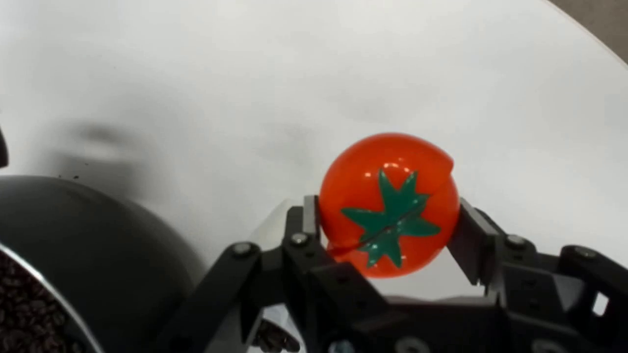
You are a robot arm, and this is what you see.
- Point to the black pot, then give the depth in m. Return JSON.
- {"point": [113, 245], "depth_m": 0.21}
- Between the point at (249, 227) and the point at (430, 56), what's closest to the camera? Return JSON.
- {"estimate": "point at (430, 56)"}
